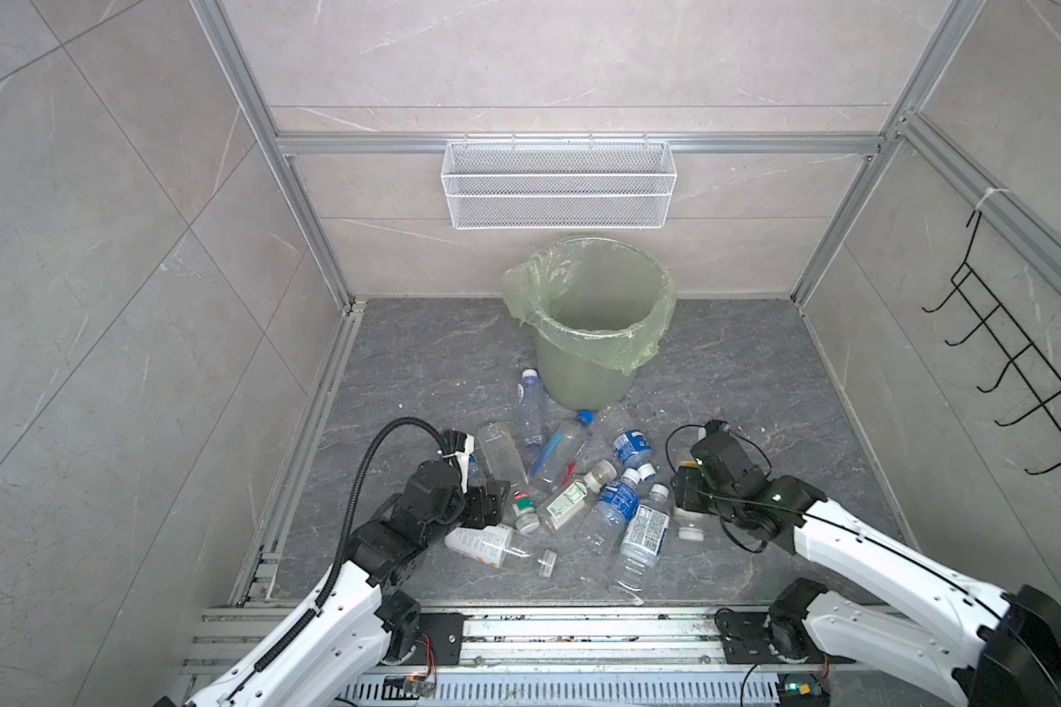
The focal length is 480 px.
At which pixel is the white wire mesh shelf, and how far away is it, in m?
(507, 191), 0.952 m
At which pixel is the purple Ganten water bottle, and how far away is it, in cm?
(531, 397), 102.8 cm
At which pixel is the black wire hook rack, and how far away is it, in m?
(988, 312), 0.739 m
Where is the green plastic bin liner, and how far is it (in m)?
(594, 294), 0.981 m
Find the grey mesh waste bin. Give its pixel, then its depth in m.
(580, 381), 0.971 m
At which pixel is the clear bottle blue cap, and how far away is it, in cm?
(563, 442), 95.7 cm
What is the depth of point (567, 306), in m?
1.05
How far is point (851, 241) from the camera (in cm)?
108.2
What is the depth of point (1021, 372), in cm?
69.0
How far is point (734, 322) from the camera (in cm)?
118.6
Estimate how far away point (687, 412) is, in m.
1.02
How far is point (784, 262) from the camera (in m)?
1.19
